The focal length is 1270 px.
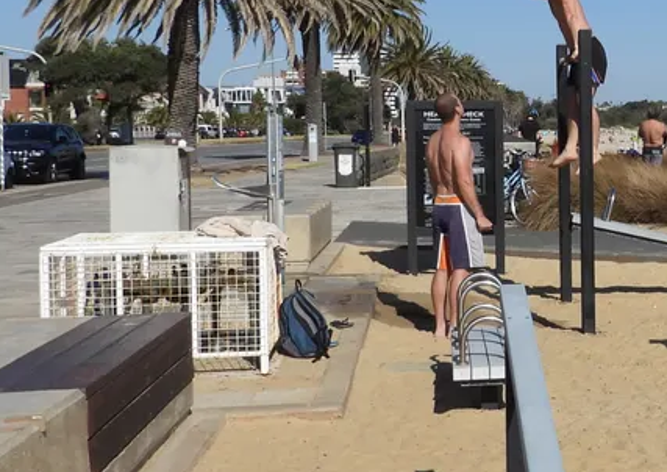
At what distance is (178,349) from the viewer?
6725 millimetres

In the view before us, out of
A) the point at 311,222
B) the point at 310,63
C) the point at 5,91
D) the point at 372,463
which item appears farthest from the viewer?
the point at 310,63

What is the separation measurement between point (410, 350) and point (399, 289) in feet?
9.35

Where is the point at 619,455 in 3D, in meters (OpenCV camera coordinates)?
(1.37, 1.05, 6.11)

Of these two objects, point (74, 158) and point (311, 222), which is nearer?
point (311, 222)

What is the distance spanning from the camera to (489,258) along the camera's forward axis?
14050 mm

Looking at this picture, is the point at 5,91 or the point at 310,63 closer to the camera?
the point at 5,91

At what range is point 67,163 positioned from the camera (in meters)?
34.8

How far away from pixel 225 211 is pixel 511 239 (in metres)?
6.97

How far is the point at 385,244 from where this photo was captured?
15.4 metres

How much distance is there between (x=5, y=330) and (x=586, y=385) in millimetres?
3573

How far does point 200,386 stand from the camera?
7.96 m

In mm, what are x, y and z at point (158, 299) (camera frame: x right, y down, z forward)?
(-1099, 396, 8067)

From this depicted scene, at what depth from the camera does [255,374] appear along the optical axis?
8276 millimetres

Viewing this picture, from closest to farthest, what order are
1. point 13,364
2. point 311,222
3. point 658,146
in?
point 13,364 < point 311,222 < point 658,146

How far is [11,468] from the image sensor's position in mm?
4002

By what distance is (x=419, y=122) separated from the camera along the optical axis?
13630mm

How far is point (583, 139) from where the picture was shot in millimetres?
9220

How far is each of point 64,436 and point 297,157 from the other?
49.8 m

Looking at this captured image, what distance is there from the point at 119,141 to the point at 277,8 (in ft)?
136

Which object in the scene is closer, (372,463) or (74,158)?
(372,463)

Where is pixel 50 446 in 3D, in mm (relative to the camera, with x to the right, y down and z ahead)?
(-965, 716, 4420)

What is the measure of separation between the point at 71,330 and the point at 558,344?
4179 millimetres
